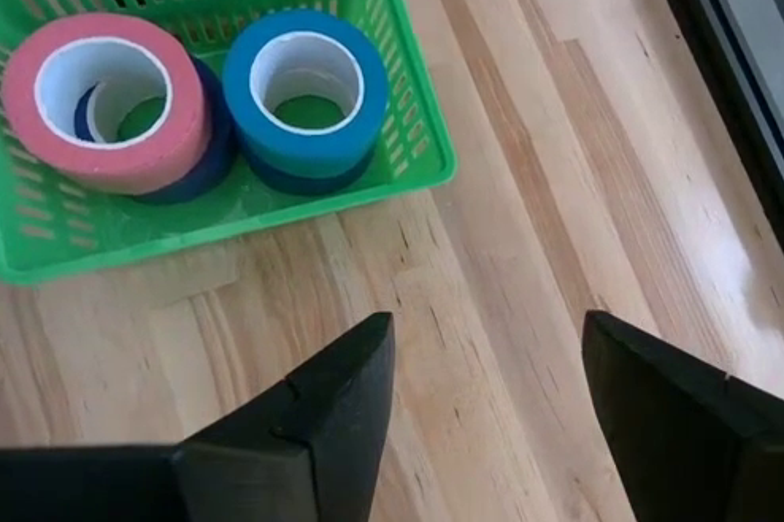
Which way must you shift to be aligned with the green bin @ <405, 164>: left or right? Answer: Confirmed: left.
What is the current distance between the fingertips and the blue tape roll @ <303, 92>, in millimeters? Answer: Distance is 171 millimeters.
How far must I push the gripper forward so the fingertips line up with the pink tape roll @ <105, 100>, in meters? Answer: The pink tape roll @ <105, 100>: 0.112 meters.
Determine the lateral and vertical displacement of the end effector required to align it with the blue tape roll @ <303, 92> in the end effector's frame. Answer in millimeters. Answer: You'd move 76 millimeters to the left and 38 millimeters up.
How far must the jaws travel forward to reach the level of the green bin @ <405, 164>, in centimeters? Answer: 12.7 centimeters along the approach axis.
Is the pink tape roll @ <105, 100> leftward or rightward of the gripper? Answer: It's left for the pink tape roll @ <105, 100>.
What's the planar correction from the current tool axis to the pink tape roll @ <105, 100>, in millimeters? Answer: Aligning the claw with the pink tape roll @ <105, 100> in gripper coordinates takes 145 millimeters to the left and 38 millimeters up.
